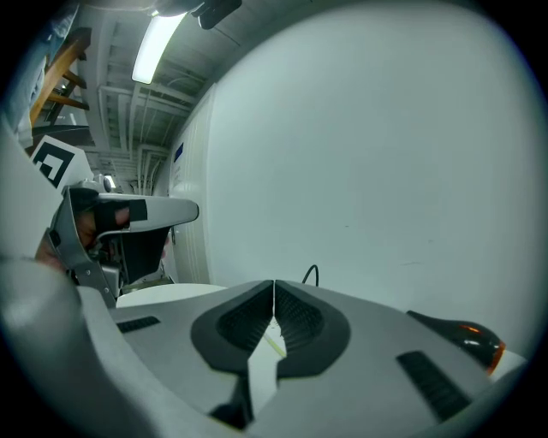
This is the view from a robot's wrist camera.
Q1. Distance of the spot at <288, 163> from the lens?
A1. About 33.7 cm.

Q2. Now determine: the spot at <252, 128> or the spot at <175, 192>, which is farther from the camera?
A2. The spot at <175, 192>.

Q3. the depth at the spot at <360, 274>?
A3. About 24.0 cm.

Q4. Estimate the camera's range to the spot at <352, 290>.
A4. About 24.8 cm.

Q5. I'd like the distance from the camera to the spot at <250, 120>.
A5. About 41.7 cm.

Q6. Can you tell how far the spot at <241, 234> is from the camera?
A6. About 44.5 cm.

